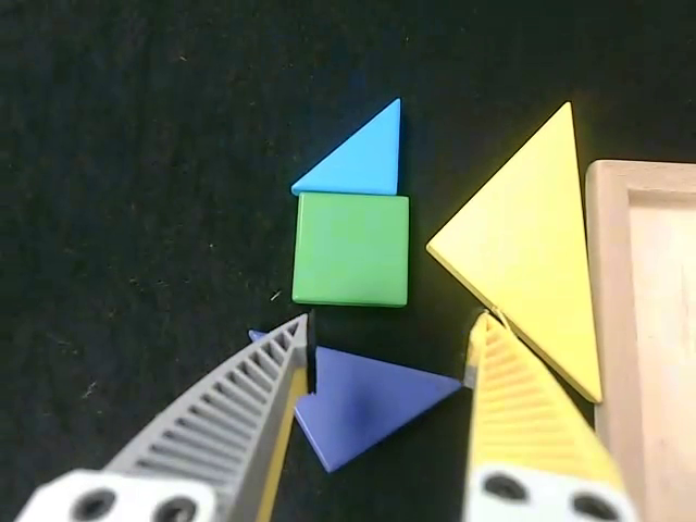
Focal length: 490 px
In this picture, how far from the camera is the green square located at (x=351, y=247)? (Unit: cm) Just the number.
15

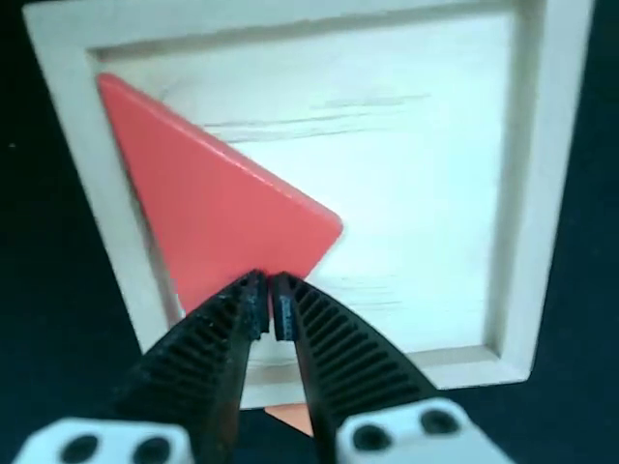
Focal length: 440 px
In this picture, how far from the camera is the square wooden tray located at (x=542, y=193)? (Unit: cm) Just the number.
12

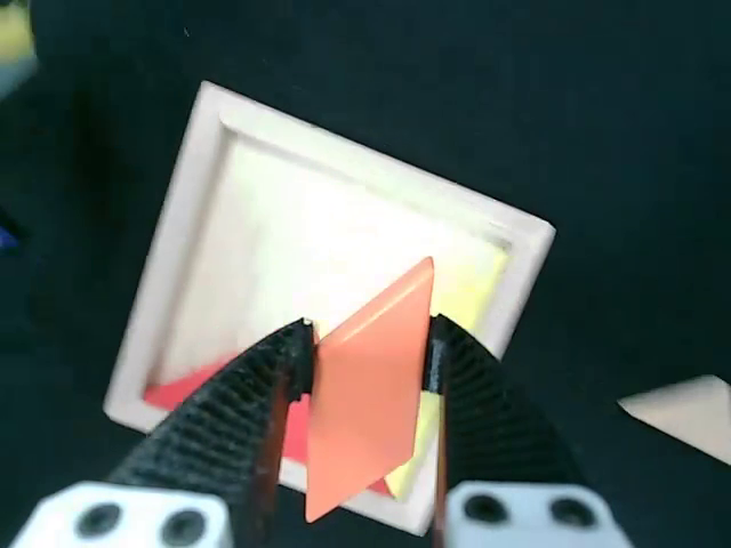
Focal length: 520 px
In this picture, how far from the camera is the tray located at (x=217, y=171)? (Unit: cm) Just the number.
18

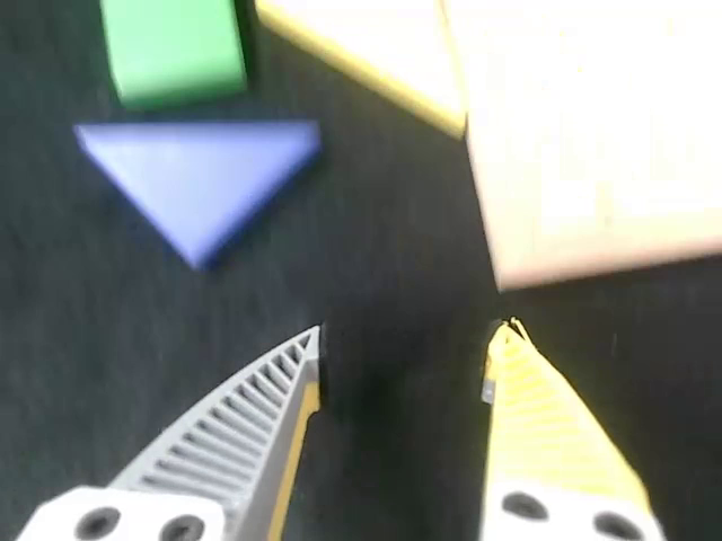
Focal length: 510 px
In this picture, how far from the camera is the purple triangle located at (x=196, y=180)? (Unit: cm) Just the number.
14

